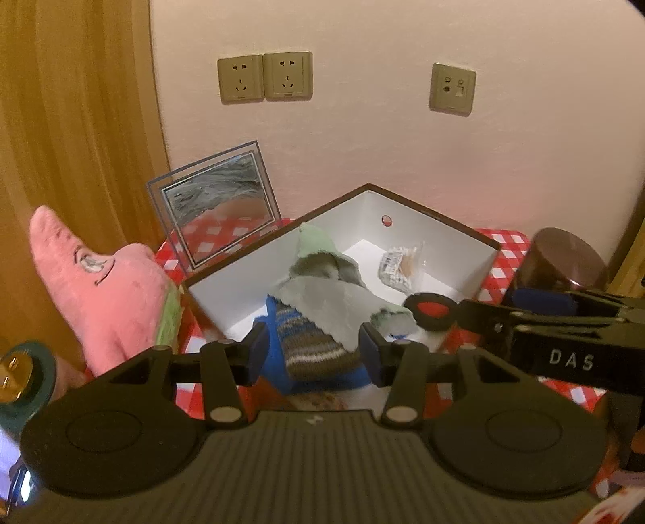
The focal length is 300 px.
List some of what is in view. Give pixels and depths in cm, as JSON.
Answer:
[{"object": "brown box", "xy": [238, 282], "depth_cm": 37.5}, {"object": "red checked cloth", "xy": [508, 258], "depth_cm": 51.5}, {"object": "pink starfish plush", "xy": [101, 290], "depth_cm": 26.7}, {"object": "pale green cloth", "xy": [323, 278], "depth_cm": 35.6}]

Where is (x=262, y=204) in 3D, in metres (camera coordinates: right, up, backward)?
(-0.095, 0.093, -0.543)

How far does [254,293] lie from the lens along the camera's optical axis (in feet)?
1.341

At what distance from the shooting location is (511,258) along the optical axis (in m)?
0.517

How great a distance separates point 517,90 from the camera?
1.354 feet

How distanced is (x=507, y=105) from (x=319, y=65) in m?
0.365

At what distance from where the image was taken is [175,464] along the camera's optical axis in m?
0.042

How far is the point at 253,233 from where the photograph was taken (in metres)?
0.545

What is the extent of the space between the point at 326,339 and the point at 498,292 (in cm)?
33.9

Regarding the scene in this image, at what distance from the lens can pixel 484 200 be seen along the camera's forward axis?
1.851 feet

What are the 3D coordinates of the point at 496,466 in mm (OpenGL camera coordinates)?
(34, -40, -38)

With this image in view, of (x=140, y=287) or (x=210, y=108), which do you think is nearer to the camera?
(x=140, y=287)

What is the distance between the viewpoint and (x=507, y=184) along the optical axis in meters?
0.535

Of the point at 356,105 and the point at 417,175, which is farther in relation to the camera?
the point at 417,175

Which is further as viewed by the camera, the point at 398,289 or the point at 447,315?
the point at 398,289

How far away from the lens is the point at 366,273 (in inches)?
19.34

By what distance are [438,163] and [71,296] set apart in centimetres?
62.4

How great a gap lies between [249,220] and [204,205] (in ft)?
0.311
